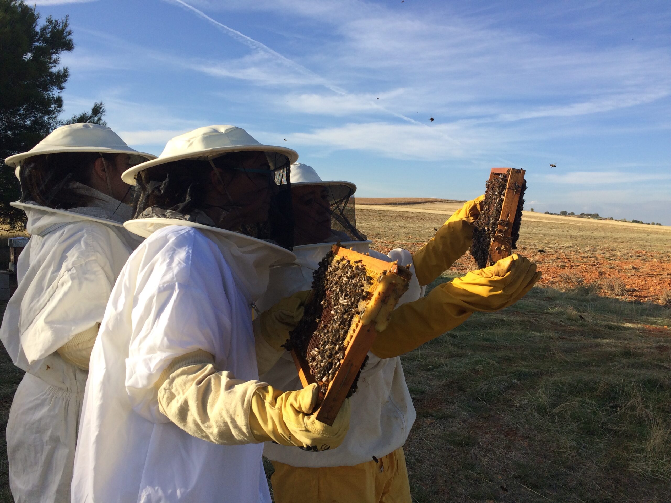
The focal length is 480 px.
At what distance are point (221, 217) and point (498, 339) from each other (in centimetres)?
763

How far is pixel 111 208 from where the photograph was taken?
3.29 meters

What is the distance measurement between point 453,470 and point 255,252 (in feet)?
12.2

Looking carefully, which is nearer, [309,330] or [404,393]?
[309,330]

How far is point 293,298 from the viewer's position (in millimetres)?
2467

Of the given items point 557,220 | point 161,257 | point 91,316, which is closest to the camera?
point 161,257

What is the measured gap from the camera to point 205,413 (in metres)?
1.64

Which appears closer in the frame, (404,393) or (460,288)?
(460,288)

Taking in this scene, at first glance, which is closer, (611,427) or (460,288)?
(460,288)

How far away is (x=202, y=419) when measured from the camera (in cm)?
164

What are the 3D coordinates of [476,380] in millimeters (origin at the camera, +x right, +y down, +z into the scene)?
(2042, 1875, 6980)

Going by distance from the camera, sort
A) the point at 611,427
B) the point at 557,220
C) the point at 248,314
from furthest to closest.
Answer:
the point at 557,220 → the point at 611,427 → the point at 248,314

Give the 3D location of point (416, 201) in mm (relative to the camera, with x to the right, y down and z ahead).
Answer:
(13262, -8222, 78312)

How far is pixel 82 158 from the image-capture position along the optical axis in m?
3.39

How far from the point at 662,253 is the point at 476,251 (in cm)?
3028

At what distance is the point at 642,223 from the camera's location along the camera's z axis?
6312 centimetres

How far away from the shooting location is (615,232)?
141ft

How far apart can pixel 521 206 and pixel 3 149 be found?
12280 millimetres

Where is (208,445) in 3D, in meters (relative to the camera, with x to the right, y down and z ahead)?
(-0.50, 0.77, 1.90)

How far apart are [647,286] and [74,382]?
1832cm

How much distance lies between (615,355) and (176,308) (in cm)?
818

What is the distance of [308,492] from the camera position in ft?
8.68

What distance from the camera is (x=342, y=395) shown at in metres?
1.63
